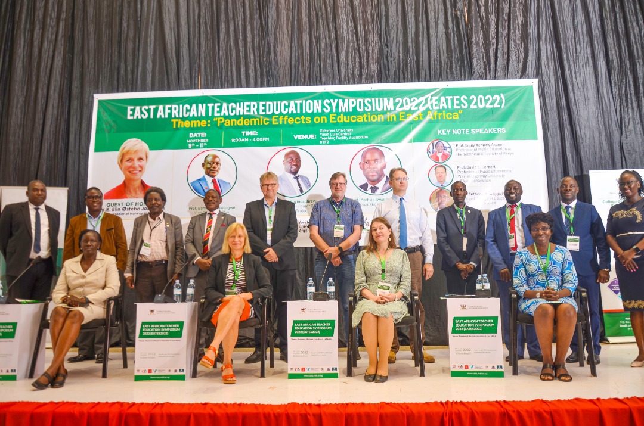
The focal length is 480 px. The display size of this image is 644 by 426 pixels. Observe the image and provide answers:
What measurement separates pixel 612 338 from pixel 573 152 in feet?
6.75

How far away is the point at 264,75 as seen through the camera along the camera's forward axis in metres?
5.57

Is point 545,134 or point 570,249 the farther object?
point 545,134

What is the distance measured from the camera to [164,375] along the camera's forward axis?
11.5 ft

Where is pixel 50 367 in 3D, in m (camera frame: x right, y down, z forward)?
(-1.90, 1.08, 3.34)

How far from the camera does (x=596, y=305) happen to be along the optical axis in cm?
412

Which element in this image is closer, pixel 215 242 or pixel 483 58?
pixel 215 242

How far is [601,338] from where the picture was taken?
200 inches

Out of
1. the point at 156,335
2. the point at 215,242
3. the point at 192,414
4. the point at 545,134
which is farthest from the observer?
the point at 545,134

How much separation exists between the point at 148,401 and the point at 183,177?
284 cm

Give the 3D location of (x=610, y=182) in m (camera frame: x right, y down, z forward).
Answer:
(3.17, -0.33, 5.24)

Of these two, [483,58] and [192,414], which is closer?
[192,414]

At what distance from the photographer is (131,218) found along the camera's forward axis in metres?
5.15

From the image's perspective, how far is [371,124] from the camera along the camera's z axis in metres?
5.22

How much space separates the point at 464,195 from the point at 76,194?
14.0ft

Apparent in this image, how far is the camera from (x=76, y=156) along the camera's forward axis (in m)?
5.57

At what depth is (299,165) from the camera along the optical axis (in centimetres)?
517

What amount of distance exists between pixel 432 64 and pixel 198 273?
3.51m

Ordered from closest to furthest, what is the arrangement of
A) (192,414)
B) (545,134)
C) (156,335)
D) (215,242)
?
(192,414) < (156,335) < (215,242) < (545,134)

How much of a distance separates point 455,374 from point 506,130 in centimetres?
282

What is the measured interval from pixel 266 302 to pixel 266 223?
3.27 ft

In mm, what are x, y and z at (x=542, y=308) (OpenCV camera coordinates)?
(1598, 690, 3451)

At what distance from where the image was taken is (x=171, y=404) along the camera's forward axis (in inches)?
104
